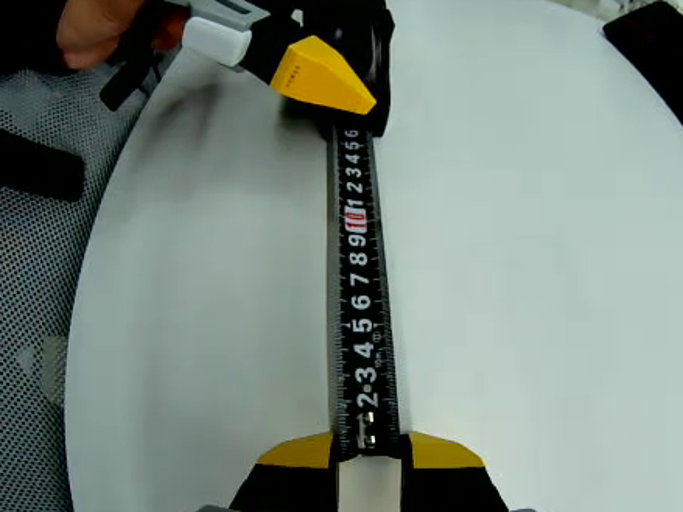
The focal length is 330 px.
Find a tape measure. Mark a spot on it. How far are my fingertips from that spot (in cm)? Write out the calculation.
Where the fingertips would meet: at (380, 420), depth ≈ 12.5 cm
Tape measure: at (364, 388), depth ≈ 11.2 cm
Forward = object depth − fingertip depth = 11.2 − 12.5 = -1.3 cm
Right of the fingertips ≈ -0.6 cm
Down from the fingertips ≈ -2.0 cm
Straight-line distance = √(forward² + right² + down²) = √((-1.3)² + (-0.6)² + (-2.0)²) = 2.5 cm
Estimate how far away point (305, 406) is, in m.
0.133
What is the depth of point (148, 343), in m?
0.142
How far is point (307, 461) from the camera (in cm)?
8.2
